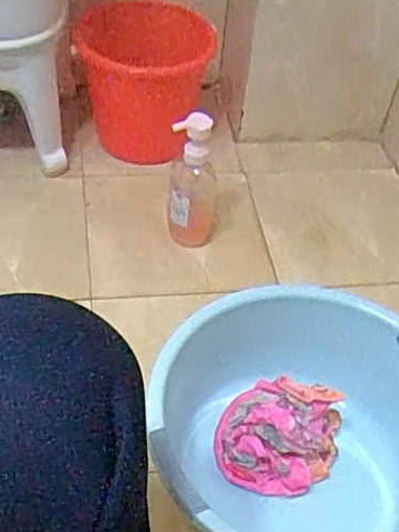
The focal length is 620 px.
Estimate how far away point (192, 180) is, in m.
0.916
